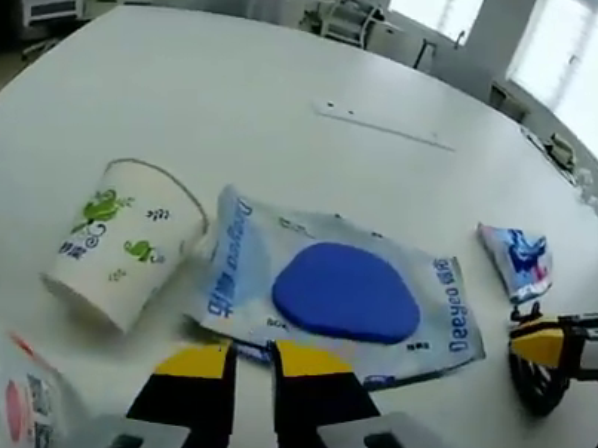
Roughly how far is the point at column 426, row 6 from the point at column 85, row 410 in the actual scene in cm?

435.1cm

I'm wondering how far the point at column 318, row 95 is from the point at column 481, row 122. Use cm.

65.6cm

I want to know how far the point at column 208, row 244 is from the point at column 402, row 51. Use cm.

362.9cm

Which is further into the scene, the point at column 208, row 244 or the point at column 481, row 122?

the point at column 481, row 122

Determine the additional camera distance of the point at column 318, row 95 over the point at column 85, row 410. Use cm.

36.0cm

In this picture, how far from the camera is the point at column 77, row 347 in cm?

12.9cm

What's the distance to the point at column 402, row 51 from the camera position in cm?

300.9cm

